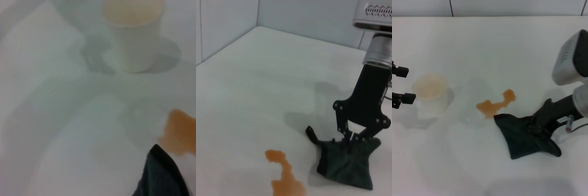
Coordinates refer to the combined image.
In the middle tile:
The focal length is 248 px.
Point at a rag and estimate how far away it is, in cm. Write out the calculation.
Position in the image: (349, 163)
Edge pixels: (335, 180), (345, 127)
Size in pixels = √((345 - 335)² + (180 - 127)²) = 54 px
Actual size ≈ 9.0 cm
Distance = focal length · actual size / size in pixels = 248 · 9.0 / 54 = 41.3 cm
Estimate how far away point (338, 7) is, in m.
0.85
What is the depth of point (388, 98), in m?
0.64
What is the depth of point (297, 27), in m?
0.94
